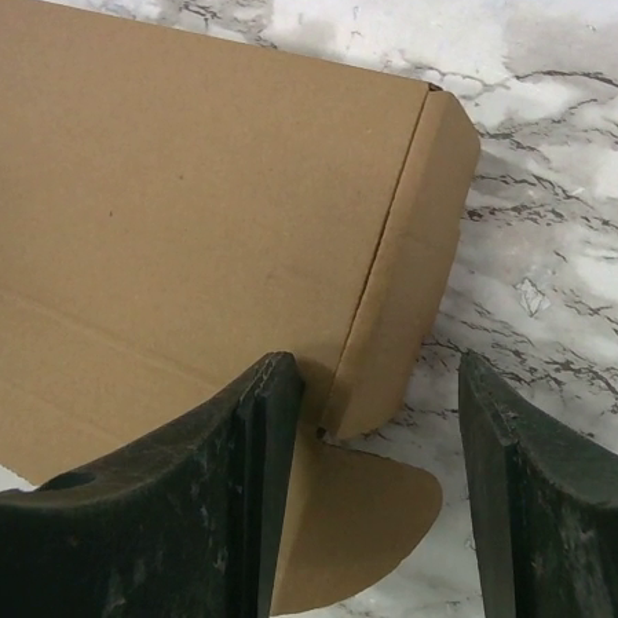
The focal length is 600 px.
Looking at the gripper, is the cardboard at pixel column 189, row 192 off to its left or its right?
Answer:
left
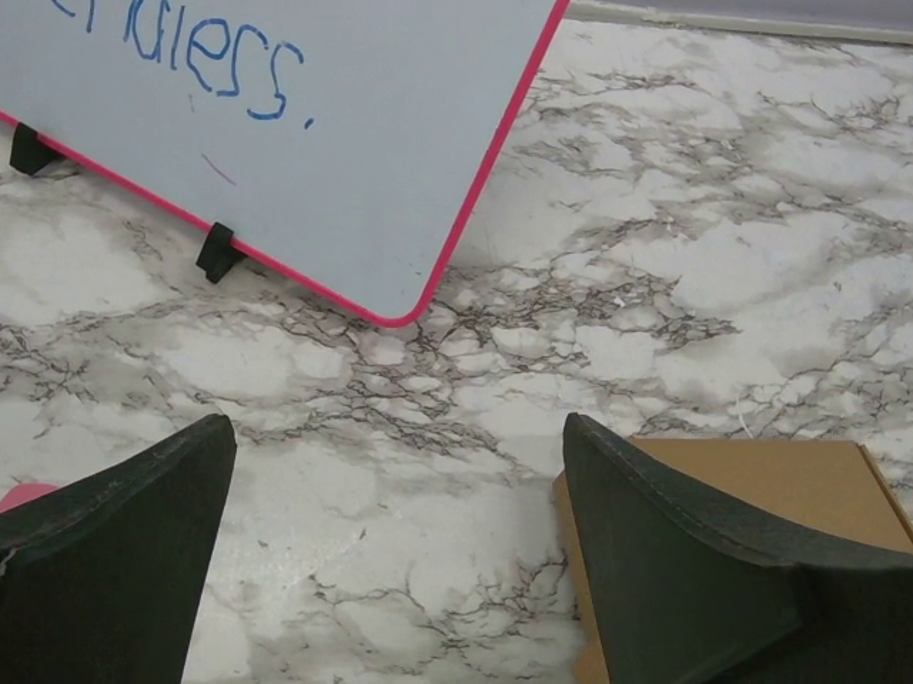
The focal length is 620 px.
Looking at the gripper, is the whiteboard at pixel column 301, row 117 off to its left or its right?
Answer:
left
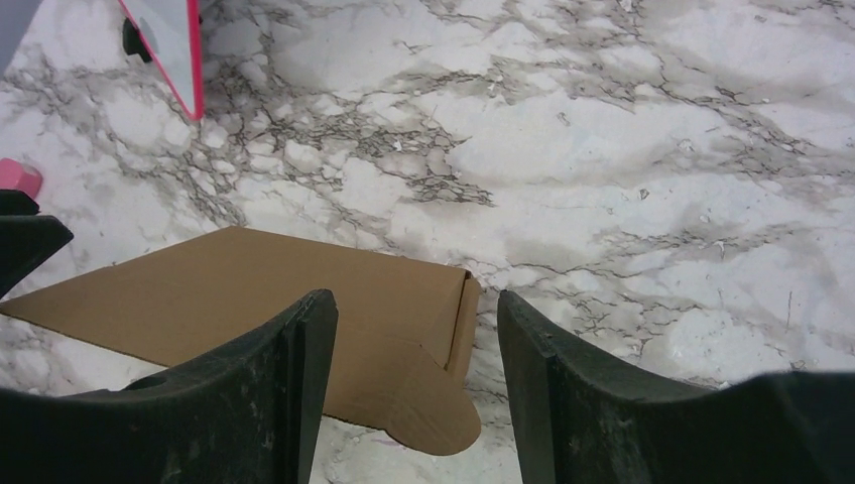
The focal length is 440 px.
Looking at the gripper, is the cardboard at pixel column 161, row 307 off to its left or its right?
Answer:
left
